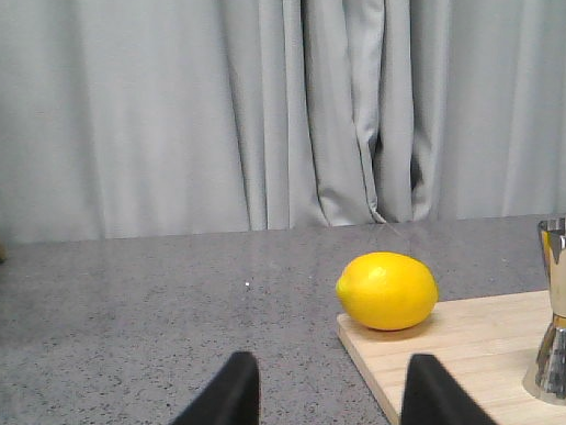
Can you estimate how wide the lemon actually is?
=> Approx. 3.2in.
